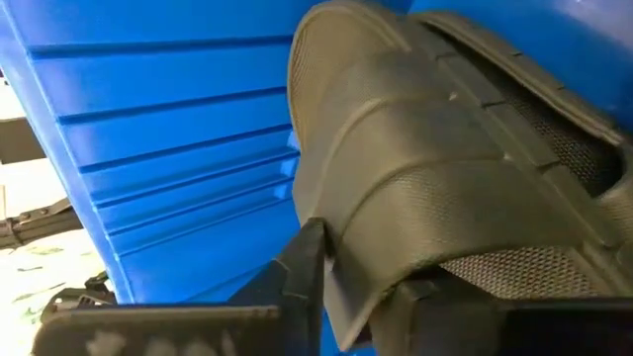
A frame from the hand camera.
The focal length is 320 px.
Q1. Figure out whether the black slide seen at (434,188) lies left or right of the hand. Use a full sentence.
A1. Measured against the claw, the black slide seen at (434,188) lies right.

